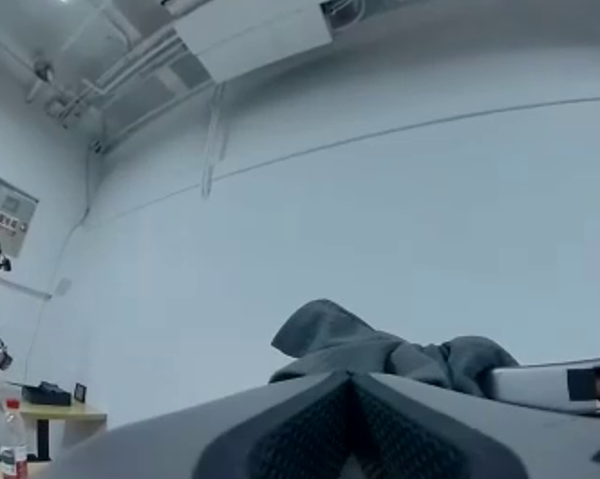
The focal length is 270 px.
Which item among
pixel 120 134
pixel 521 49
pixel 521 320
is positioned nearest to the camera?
pixel 521 320

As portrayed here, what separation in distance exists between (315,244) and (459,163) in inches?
28.35

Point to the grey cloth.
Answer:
(382, 355)

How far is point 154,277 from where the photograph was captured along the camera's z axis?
62.45 inches

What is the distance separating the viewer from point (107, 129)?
2491 millimetres

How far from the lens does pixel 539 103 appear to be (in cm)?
92.9

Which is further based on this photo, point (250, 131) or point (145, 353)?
point (250, 131)

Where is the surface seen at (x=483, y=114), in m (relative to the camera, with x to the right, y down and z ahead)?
(0.849, -0.608, 1.047)

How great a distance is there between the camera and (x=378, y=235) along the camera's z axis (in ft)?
3.470

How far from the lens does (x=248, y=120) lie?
5.962ft

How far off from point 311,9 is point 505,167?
1355 mm

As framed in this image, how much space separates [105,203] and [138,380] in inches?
67.52

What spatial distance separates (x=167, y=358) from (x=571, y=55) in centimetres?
282.6

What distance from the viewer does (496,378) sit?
14.6 cm

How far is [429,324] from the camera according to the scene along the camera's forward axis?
0.841 metres

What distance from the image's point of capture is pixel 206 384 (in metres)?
1.152

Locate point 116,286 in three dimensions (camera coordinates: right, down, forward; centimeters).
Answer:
(-126.4, 31.4, 175.5)

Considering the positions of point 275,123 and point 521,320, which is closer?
point 521,320
